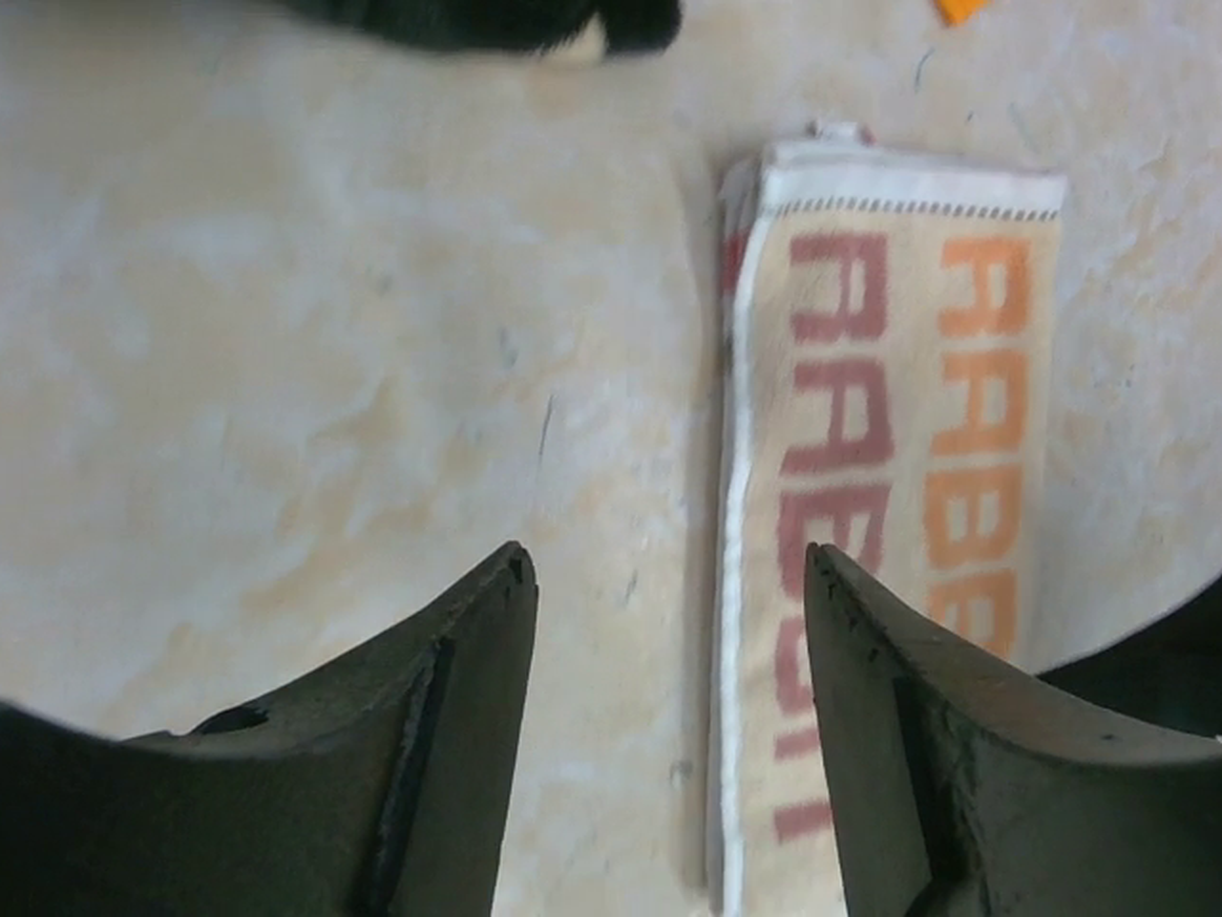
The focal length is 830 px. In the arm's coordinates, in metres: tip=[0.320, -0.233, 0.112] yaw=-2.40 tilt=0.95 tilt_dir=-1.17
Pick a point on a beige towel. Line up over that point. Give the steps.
Beige towel: pixel (888, 247)
Going straight down, the gripper lands at: (525, 526)
Error right in the image ≈ 0.120 m
Error up in the image ≈ 0.091 m
Image right, in the arm's axes = (cos(yaw), sin(yaw)) = (cos(-2.40), sin(-2.40)) = (-0.737, -0.675)
Image up, in the arm's axes = (-sin(yaw), cos(yaw)) = (0.675, -0.737)
Move = error right × image right + error up × image up = 0.120 × (-0.737, -0.675) + 0.091 × (0.675, -0.737) = (-0.027, -0.148) m
Target = tip + move = (0.320, -0.233) + (-0.027, -0.148) = (0.293, -0.381) m
Distance to move = √((-0.027)² + (-0.148)²) = 0.150 m
Lined up to begin with (within 0.02 m)? 0.150 ≥ 0.02, so no
